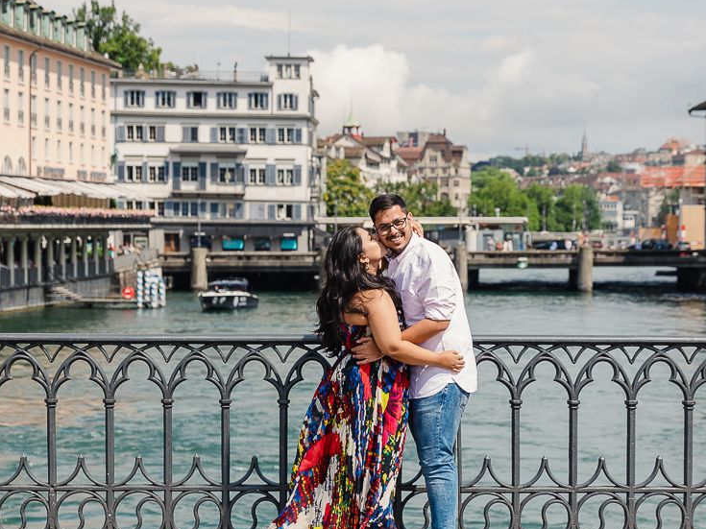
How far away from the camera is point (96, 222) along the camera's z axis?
238 ft

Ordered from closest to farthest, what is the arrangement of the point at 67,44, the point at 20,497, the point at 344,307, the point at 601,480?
the point at 344,307 < the point at 20,497 < the point at 601,480 < the point at 67,44

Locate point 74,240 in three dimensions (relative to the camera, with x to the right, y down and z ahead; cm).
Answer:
(-1584, -135, 7517)

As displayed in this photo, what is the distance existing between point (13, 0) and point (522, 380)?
67436 millimetres

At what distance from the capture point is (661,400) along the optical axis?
102 feet

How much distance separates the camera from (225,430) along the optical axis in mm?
6345

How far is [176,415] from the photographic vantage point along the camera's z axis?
92.4ft

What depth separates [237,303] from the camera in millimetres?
66681

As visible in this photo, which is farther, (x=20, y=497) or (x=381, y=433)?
(x=20, y=497)

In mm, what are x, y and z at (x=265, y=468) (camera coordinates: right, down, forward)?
(-1432, 3349, 21356)

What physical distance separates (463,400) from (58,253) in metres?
70.0

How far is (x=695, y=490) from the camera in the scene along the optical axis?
20.2ft

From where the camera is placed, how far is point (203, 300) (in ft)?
216

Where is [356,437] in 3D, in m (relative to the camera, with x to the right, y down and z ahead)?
(0.02, 0.78, 5.87)

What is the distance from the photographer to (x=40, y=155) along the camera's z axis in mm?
72468

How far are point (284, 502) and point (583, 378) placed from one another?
65.8 inches

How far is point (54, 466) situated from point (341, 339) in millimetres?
1643

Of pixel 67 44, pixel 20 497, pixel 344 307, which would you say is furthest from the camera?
pixel 67 44

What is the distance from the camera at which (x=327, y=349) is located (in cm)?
595

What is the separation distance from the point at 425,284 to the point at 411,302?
0.38 feet

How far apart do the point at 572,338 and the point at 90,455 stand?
1883 cm

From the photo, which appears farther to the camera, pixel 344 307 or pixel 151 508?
pixel 151 508
